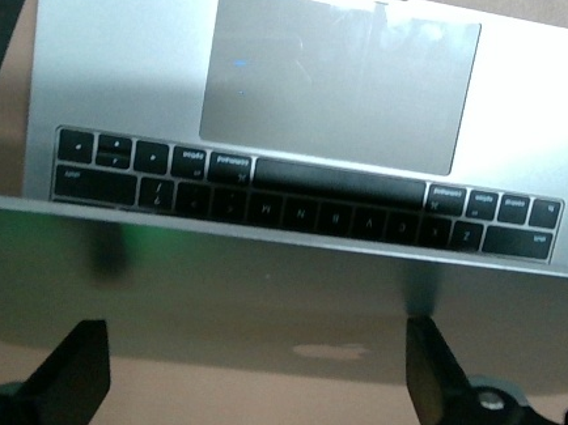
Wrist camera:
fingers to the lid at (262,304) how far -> About 0.018 m straight-line.
